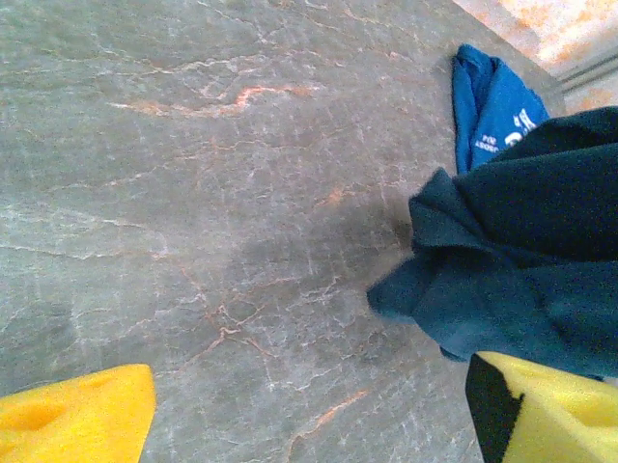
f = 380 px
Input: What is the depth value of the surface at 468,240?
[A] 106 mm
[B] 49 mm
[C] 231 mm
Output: [C]
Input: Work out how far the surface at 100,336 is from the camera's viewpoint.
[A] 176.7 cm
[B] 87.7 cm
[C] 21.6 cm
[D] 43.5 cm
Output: [C]
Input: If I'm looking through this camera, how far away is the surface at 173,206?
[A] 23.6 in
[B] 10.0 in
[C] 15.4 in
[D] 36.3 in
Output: [B]
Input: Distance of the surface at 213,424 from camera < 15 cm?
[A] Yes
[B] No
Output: [B]
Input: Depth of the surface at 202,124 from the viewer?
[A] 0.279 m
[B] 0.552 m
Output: [A]
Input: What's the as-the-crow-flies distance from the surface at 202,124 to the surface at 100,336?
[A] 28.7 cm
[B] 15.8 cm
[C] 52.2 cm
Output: [B]
